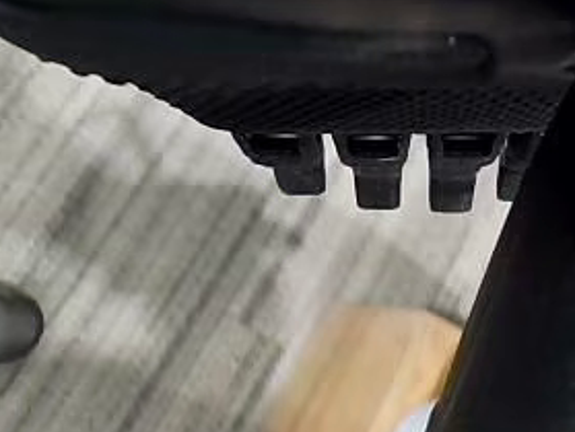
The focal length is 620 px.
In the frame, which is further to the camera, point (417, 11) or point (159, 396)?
point (159, 396)

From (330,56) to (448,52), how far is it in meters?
0.01

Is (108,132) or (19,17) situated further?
(108,132)

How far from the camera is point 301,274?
1.993ft

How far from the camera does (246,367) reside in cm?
58.9

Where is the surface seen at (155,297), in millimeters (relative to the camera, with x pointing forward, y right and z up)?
(573, -110, -72)

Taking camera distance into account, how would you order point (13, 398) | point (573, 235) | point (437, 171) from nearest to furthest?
point (573, 235)
point (437, 171)
point (13, 398)

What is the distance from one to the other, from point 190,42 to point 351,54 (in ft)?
0.05

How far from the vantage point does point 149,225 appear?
1.894 feet

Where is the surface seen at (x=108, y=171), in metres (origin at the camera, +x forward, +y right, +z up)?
(0.574, -0.146, 0.036)

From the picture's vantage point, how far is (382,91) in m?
0.08

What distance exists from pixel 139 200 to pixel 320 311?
19.1 cm

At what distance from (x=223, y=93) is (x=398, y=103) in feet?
0.08

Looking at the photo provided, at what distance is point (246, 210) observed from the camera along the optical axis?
0.60 metres

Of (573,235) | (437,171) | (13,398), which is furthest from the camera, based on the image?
(13,398)

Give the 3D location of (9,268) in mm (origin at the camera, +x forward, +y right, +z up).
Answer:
(553, -215, -43)

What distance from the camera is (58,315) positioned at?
55.7 centimetres

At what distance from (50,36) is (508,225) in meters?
0.05

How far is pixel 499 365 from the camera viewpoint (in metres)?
0.06

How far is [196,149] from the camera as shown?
1.937 ft

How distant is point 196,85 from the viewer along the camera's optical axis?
73mm

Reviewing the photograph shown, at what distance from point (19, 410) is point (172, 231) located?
0.596 ft

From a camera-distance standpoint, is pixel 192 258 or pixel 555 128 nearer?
pixel 555 128
